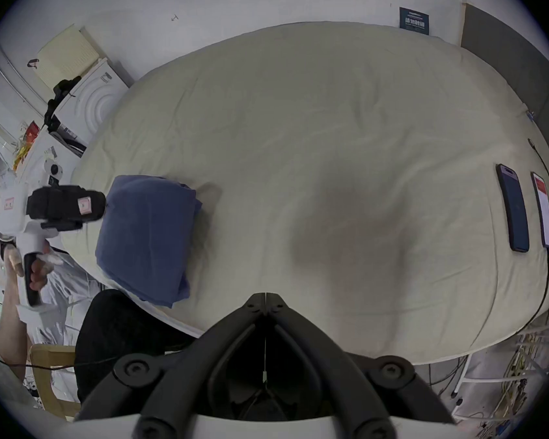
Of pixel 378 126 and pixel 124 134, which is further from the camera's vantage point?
pixel 124 134

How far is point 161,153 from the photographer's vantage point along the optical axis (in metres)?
0.32

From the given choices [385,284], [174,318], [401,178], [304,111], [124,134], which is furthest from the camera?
[124,134]

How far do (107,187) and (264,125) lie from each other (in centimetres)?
43.6

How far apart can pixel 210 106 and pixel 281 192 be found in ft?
0.91

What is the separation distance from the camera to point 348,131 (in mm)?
234

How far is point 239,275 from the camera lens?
205 millimetres

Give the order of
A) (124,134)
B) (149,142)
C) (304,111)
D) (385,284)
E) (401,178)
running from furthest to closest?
(124,134)
(149,142)
(304,111)
(401,178)
(385,284)

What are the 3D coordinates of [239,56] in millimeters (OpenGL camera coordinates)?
(-106, 519, -429)

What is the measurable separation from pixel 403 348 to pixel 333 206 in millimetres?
182

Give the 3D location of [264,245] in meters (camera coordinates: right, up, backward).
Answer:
(-0.011, -0.030, -0.210)

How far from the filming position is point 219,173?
0.26m

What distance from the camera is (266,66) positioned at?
1.162 ft

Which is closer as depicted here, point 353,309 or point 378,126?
point 353,309

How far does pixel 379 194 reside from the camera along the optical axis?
19.6 cm

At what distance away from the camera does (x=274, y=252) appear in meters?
0.20

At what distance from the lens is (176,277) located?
7.68 inches

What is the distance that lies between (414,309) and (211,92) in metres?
0.55

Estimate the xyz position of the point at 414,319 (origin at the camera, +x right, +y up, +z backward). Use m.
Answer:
(0.150, -0.108, -0.142)

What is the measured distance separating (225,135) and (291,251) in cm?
22.3

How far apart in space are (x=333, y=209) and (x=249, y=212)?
10.2cm

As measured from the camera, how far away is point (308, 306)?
0.18 m

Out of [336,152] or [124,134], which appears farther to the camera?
[124,134]
